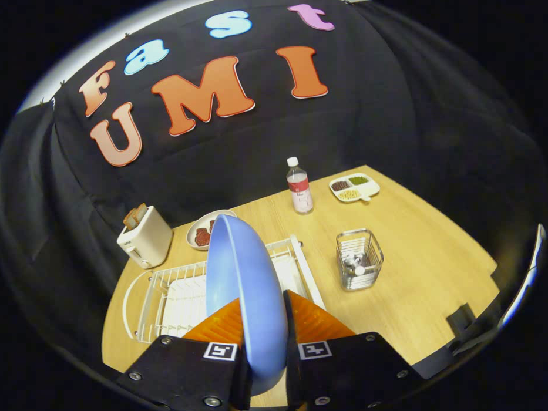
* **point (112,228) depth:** 70 centimeters
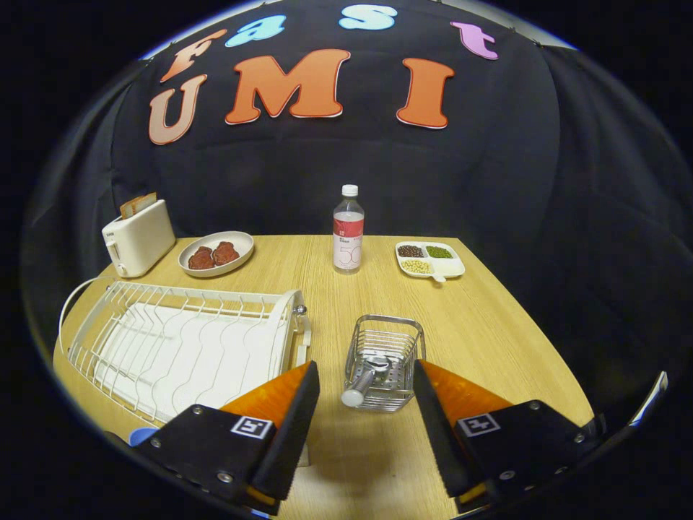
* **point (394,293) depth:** 40 centimeters
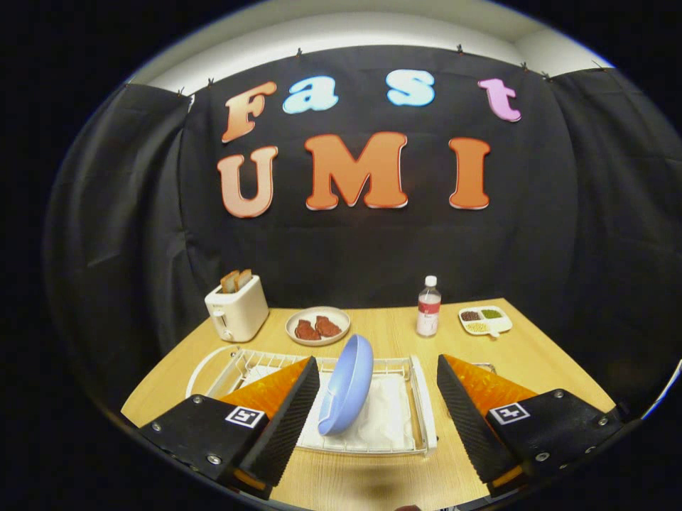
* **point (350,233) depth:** 79 centimeters
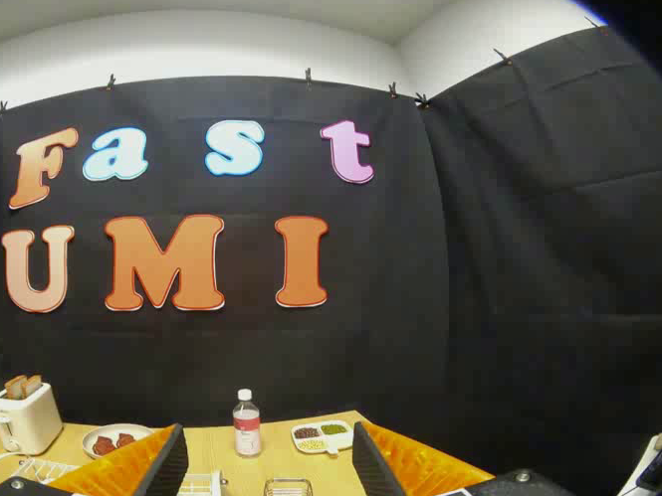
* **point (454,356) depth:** 96 centimeters
